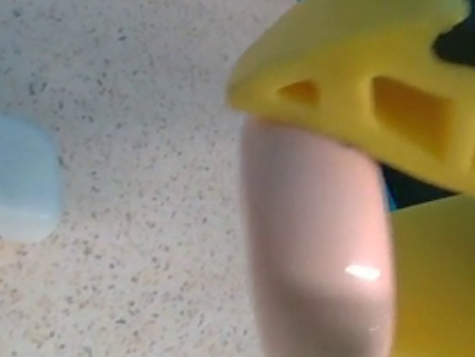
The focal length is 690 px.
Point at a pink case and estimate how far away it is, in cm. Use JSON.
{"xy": [316, 204], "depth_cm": 9.3}
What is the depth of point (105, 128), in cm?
31.3
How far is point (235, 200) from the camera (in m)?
0.388
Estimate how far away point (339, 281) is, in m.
0.091
